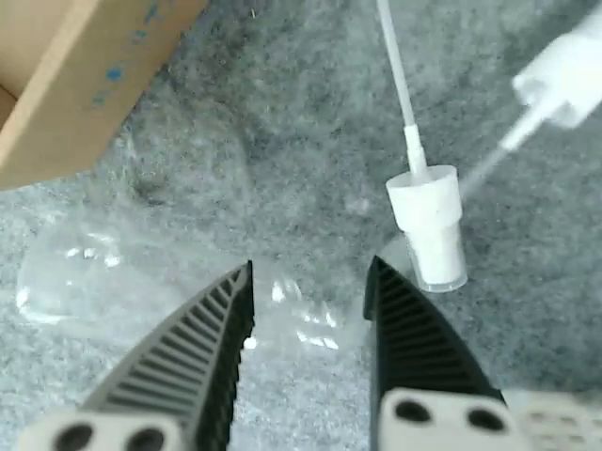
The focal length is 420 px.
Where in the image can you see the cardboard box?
[66,93]

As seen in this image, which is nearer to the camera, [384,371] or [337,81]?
[384,371]

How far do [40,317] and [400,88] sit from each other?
0.185 meters

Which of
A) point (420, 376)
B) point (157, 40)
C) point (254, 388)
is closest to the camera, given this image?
point (420, 376)

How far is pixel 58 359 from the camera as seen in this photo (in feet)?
0.665

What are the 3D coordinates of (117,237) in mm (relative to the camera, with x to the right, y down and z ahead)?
(-77, 3, 179)

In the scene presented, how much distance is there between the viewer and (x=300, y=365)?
0.182 meters

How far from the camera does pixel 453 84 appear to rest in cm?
14.3

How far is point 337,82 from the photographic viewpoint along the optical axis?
0.148 meters

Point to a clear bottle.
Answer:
(113,282)

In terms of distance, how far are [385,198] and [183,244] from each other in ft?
0.273

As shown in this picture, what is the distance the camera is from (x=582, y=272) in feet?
0.503

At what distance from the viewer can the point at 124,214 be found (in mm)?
175

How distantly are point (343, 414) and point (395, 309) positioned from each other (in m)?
0.098

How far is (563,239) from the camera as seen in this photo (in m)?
0.151

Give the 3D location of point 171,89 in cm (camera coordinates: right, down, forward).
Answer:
(-4.8, -5.2, 15.7)

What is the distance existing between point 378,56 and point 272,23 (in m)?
0.038

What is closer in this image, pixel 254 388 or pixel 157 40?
pixel 157 40

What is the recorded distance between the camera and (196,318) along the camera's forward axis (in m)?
0.105
